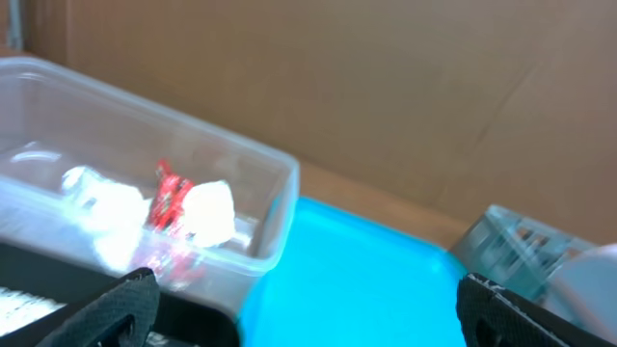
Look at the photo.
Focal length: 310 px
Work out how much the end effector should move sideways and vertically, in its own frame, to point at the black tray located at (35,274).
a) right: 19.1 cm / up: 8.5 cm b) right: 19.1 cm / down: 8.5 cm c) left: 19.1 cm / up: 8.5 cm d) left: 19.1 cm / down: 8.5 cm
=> d) left: 19.1 cm / down: 8.5 cm
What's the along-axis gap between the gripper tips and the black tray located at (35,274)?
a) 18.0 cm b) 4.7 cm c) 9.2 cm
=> c) 9.2 cm
